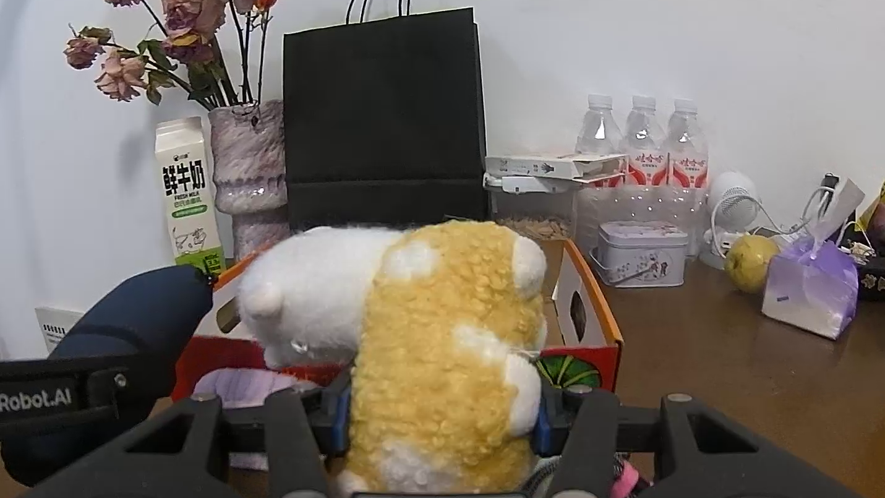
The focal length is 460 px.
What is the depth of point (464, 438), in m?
0.09
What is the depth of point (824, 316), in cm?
34.2
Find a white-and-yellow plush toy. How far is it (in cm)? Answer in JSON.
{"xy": [445, 381], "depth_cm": 10.1}
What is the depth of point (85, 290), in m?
0.84
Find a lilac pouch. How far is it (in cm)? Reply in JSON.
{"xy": [812, 289], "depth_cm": 35.2}
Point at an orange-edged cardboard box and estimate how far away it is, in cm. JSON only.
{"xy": [582, 350], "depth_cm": 25.0}
